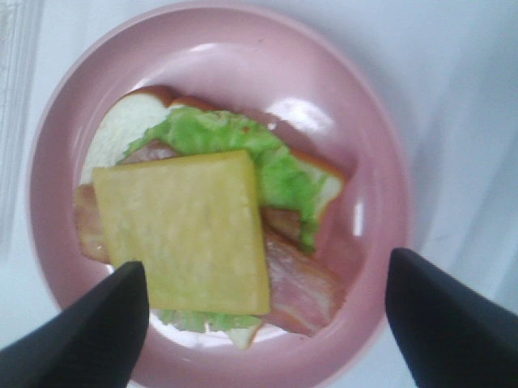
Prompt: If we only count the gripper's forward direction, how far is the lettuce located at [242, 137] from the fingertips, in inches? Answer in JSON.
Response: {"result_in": 3.4}

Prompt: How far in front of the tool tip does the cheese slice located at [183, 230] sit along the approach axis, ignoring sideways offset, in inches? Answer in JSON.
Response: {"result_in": 3.0}

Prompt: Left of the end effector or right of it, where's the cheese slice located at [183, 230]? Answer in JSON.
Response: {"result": "left"}

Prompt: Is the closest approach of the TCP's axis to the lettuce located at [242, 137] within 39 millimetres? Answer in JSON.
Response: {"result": true}

